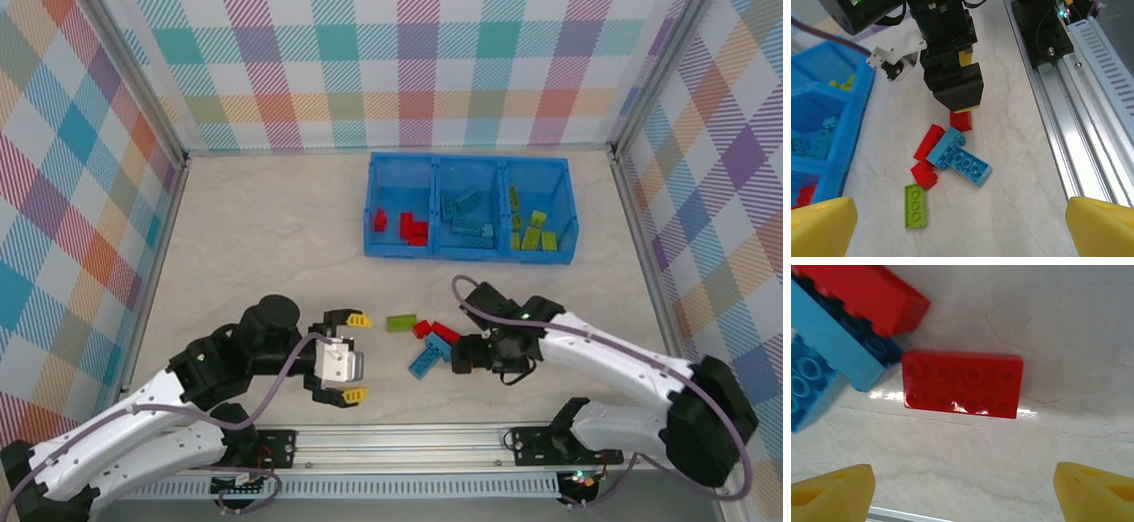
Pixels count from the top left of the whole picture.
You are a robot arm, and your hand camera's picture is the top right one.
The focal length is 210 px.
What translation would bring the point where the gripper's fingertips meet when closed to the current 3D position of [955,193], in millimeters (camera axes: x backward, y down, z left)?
(-215, 58, 6)

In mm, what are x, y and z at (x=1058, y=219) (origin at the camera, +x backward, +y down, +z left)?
(-245, 106, -116)

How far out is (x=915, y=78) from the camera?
473 millimetres

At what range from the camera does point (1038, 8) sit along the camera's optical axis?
34.6 cm

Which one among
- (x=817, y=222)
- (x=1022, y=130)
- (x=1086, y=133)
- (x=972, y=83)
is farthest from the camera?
(x=1022, y=130)

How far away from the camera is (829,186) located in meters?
0.351

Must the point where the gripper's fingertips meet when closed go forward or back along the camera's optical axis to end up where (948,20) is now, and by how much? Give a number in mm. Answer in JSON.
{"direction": "forward", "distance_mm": 117}

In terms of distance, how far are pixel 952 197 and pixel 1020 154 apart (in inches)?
4.56

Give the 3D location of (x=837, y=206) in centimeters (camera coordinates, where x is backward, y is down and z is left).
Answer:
(-8.1, 3.0, 4.7)

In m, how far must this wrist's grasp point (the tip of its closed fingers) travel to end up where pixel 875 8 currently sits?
0.171

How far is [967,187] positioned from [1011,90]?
0.582 feet

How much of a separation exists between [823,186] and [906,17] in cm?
52.6

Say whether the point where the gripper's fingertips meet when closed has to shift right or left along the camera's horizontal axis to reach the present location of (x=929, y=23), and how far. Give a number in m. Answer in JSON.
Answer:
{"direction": "left", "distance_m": 0.030}

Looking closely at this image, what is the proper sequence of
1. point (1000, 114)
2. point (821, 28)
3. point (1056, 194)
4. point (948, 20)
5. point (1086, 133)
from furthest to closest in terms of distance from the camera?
point (821, 28), point (1000, 114), point (1086, 133), point (1056, 194), point (948, 20)

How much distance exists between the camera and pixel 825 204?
0.081m

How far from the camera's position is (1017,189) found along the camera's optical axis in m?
0.278

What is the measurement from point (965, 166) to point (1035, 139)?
0.349 feet

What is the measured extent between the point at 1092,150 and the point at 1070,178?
0.157 ft

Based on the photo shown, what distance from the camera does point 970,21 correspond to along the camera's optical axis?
261 millimetres

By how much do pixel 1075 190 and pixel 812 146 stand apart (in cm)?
50.0

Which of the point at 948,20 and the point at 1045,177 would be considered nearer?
the point at 948,20

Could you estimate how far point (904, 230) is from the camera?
31.0 centimetres

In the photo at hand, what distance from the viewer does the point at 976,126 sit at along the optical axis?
13.80 inches

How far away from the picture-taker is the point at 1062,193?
0.841 feet

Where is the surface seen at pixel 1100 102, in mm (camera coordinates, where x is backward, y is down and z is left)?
(-291, -38, -198)

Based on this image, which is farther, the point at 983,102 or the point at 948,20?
the point at 983,102

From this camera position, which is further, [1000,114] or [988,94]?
[988,94]
